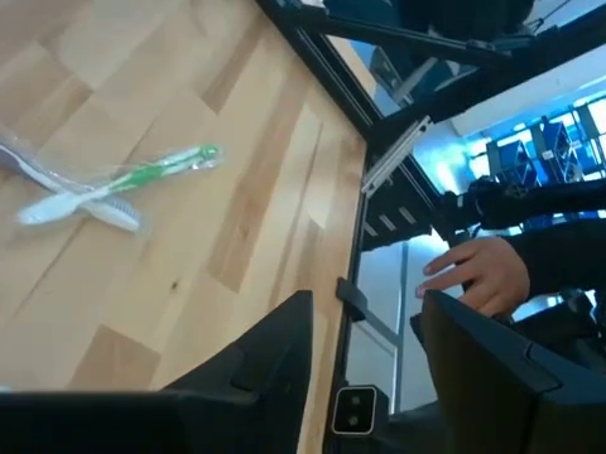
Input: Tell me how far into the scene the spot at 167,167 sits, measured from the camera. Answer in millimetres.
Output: 341
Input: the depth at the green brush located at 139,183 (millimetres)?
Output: 319
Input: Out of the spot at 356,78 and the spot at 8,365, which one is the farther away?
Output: spot at 356,78
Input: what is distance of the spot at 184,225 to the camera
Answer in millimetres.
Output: 339
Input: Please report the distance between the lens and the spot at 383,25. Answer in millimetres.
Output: 530
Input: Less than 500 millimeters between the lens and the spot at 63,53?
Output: yes
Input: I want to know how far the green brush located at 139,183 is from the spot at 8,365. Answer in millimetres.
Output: 144
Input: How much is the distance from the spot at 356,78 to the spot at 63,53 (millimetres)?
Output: 445
